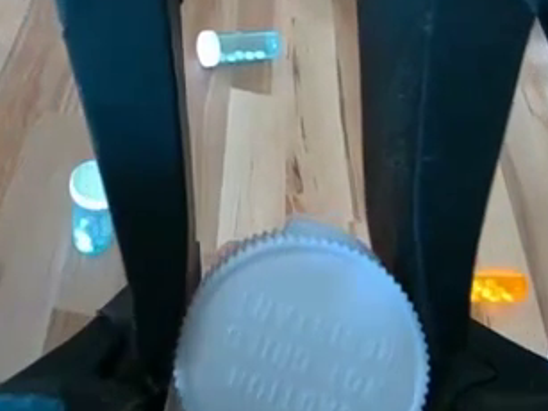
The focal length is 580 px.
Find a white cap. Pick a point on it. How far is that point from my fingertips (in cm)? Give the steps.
Where the fingertips would meet: at (271, 272), depth ≈ 11.0 cm
White cap: at (304, 352), depth ≈ 6.4 cm
Ahead = object depth - fingertip depth = 6.4 - 11.0 = -4.6 cm
Right of the fingertips ≈ -0.1 cm
Down from the fingertips ≈ 0.1 cm
Straight-line distance = √(ahead² + right² + down²) = √((-4.6)² + (-0.1)² + 0.1²) = 4.6 cm
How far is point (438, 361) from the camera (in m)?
0.066
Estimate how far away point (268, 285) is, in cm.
6.5
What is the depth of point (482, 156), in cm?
7.0
